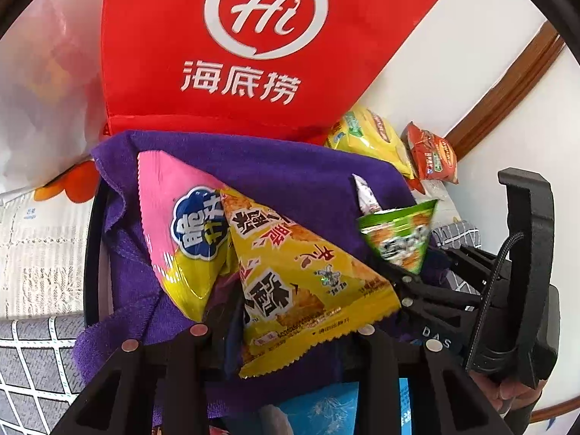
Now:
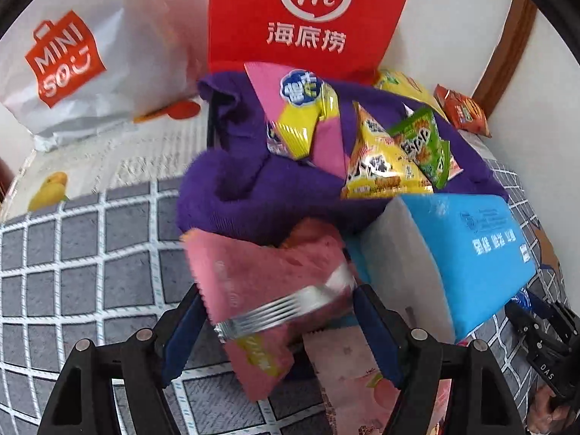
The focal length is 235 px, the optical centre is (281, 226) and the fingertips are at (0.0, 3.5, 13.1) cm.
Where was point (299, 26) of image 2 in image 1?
[230, 66]
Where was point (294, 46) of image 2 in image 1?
[219, 95]
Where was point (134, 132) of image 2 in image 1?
[33, 218]
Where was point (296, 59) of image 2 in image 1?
[222, 111]
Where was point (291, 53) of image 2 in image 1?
[216, 104]
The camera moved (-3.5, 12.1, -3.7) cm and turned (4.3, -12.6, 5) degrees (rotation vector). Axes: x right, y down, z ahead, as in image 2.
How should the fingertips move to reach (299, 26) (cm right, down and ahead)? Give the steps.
Match in image 1: (230, 66)
Lens distortion: too large to triangulate
Depth ≈ 19.3 cm
Right of the camera ≈ 2.1 cm
Down from the camera ≈ -22.7 cm
From the fingertips = (right, down, depth) - fingertips = (2.1, -22.7, 19.3) - (0.0, 3.5, 13.1) = (2.1, -26.2, 6.2) cm
Would the fingertips close on that exact spot? no
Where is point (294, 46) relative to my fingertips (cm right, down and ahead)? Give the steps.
Match in image 1: (219, 95)
Lens distortion: too large to triangulate
Depth ≈ 21.6 cm
Right of the camera ≈ 1.5 cm
Down from the camera ≈ -21.1 cm
From the fingertips = (right, down, depth) - fingertips = (1.5, -21.1, 21.6) - (0.0, 3.5, 13.1) = (1.5, -24.6, 8.5) cm
Would the fingertips close on that exact spot? no
